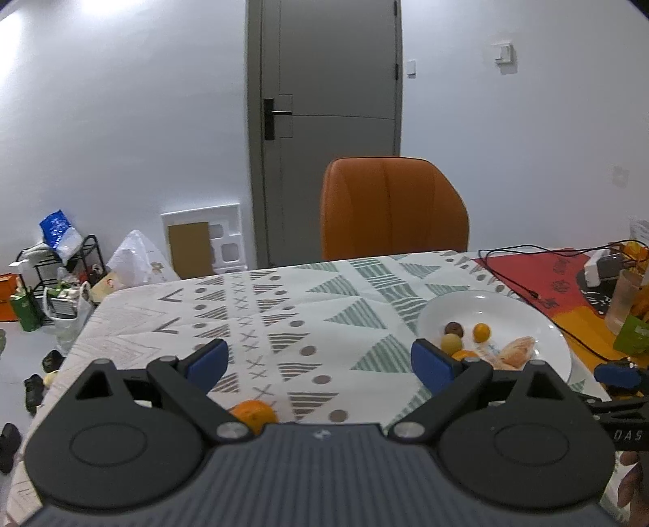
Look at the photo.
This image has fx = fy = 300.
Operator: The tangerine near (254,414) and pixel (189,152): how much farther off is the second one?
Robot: 1.18 m.
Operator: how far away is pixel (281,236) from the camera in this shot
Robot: 1.74 m.
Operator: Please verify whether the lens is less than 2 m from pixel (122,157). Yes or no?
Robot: Yes.
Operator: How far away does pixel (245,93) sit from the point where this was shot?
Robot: 1.34 m.
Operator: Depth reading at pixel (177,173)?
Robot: 1.43 m.
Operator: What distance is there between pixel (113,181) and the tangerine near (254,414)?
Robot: 1.69 m.
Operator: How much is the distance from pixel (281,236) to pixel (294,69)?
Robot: 0.96 m.
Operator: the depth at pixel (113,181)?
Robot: 1.34 m.
